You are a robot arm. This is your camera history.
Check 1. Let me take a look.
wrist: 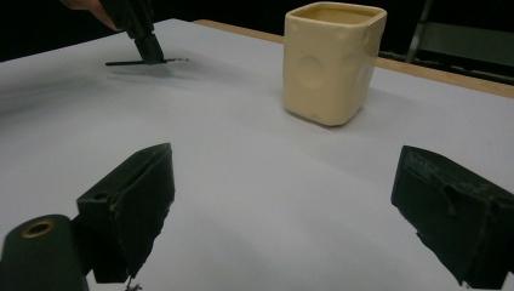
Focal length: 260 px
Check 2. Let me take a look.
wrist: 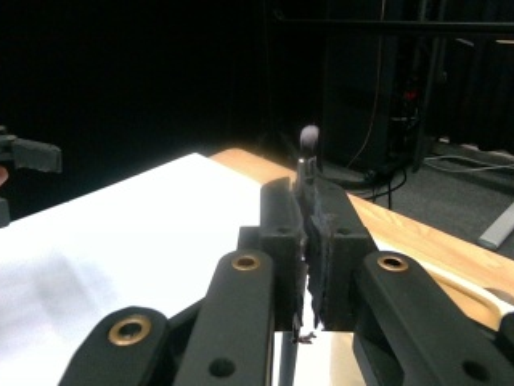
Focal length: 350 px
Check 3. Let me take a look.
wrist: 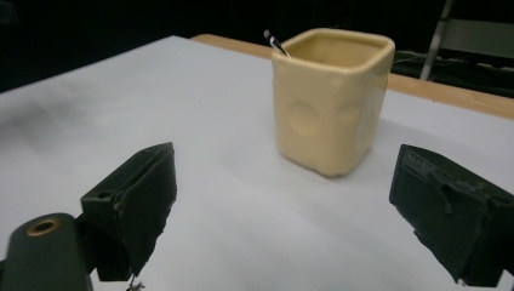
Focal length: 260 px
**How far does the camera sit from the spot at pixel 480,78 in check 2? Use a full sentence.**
The camera depth at the spot at pixel 480,78 in check 2 is 184.2 cm.

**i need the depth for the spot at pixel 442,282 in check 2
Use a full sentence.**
Relative to the camera, the spot at pixel 442,282 in check 2 sits at a depth of 23.0 cm.

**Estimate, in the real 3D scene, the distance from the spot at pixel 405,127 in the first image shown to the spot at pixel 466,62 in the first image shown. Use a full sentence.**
The spot at pixel 405,127 in the first image shown and the spot at pixel 466,62 in the first image shown are 199.5 cm apart.

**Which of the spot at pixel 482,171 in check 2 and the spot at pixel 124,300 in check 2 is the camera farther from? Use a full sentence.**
Of the spot at pixel 482,171 in check 2 and the spot at pixel 124,300 in check 2, the more remote from the camera is the spot at pixel 482,171 in check 2.

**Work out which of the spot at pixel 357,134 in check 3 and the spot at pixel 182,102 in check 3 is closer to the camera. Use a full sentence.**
In the comparison between the spot at pixel 357,134 in check 3 and the spot at pixel 182,102 in check 3, the closer to the camera is the spot at pixel 357,134 in check 3.

